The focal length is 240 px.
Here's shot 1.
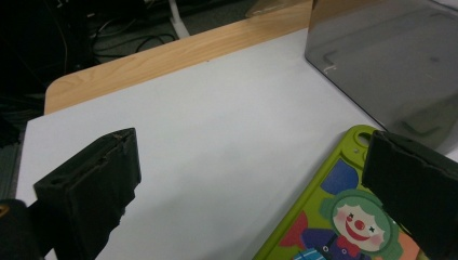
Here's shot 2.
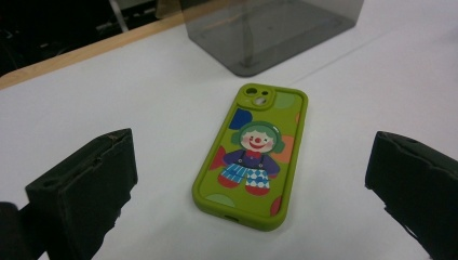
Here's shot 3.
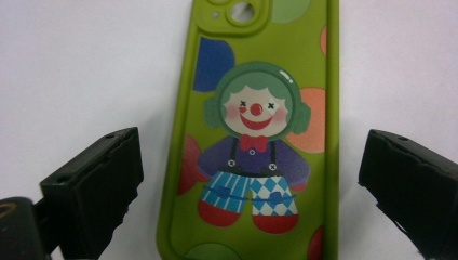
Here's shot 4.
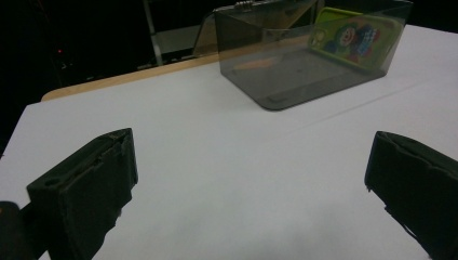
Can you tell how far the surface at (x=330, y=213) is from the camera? approximately 17.8 cm
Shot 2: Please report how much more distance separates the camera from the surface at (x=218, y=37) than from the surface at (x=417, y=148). approximately 21.9 cm
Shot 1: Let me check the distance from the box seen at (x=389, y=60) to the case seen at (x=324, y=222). approximately 12.3 cm
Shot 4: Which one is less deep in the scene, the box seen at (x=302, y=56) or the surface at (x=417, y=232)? the surface at (x=417, y=232)
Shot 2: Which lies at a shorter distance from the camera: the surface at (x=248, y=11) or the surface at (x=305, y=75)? the surface at (x=248, y=11)
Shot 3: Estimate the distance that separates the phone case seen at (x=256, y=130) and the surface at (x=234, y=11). approximately 6.4 cm
